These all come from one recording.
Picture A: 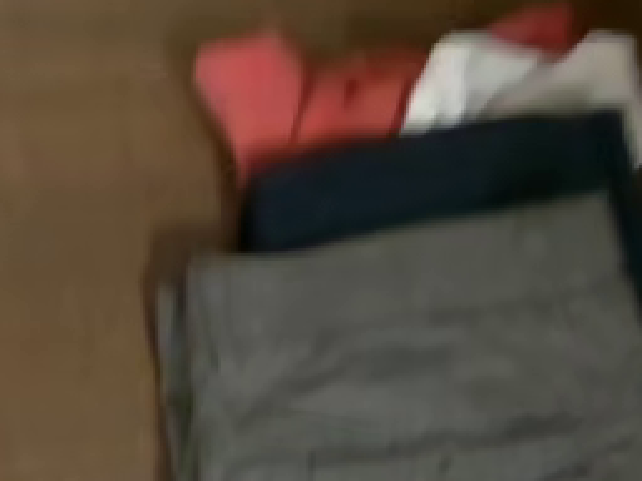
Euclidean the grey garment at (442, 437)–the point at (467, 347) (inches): 1.7
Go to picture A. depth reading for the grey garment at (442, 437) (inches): 14.5
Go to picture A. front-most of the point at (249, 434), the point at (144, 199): point at (249, 434)
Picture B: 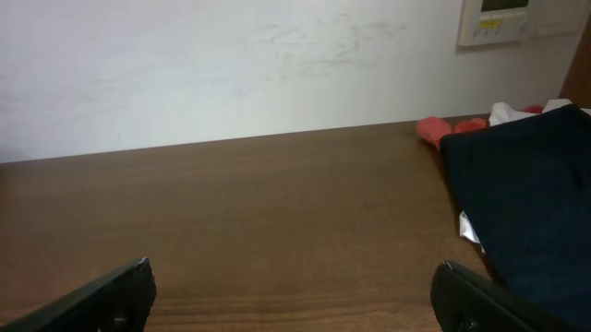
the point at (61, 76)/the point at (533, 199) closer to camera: point at (533, 199)
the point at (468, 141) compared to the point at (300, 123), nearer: point at (468, 141)
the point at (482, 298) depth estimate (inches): 2.8
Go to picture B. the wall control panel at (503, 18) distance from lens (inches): 20.8
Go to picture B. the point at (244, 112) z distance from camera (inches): 24.3
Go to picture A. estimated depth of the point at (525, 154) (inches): 17.1
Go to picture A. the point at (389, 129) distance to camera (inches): 17.1
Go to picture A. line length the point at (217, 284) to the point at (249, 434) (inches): 2.7
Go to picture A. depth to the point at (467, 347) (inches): 15.1
